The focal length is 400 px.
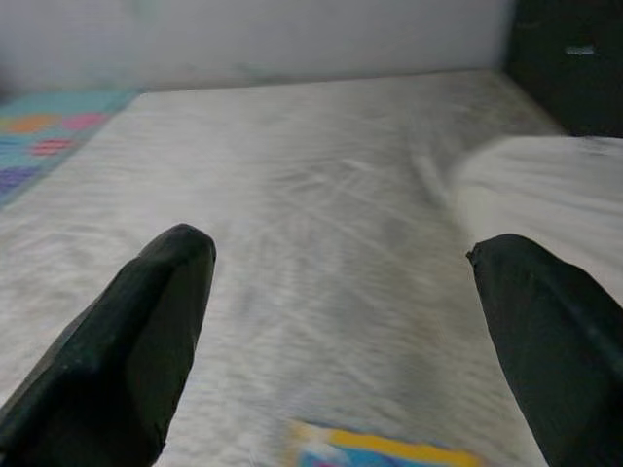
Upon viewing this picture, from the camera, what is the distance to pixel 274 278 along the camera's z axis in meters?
0.627

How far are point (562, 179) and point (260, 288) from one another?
0.447 meters

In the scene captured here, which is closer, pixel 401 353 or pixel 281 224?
pixel 401 353

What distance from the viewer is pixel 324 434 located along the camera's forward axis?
1.427 ft

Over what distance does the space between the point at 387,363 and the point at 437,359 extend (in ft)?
0.205

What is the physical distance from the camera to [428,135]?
95.1cm

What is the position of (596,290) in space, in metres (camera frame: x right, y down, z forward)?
(0.050, 0.011, 0.069)

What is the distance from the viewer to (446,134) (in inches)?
37.28

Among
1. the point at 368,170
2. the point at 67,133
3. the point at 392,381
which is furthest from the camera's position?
the point at 67,133

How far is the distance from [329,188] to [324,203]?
5.3cm

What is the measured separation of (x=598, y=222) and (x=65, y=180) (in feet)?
3.447

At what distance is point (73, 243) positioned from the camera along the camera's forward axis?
0.755 meters

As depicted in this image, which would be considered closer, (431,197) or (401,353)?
(401,353)

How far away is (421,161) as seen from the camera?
86.7cm

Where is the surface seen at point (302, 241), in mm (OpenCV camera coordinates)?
(-16, 21, 692)

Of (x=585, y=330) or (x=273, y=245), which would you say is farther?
(x=273, y=245)

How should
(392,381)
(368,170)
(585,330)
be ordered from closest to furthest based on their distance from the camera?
(585,330) → (392,381) → (368,170)

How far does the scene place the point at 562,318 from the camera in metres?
0.068

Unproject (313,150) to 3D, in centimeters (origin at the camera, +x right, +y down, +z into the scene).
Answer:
(0.5, -18.9, 94.5)

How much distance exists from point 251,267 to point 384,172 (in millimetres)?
369

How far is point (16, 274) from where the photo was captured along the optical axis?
70.0 centimetres

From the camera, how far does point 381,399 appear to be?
0.462m

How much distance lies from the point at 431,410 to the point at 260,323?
248 millimetres
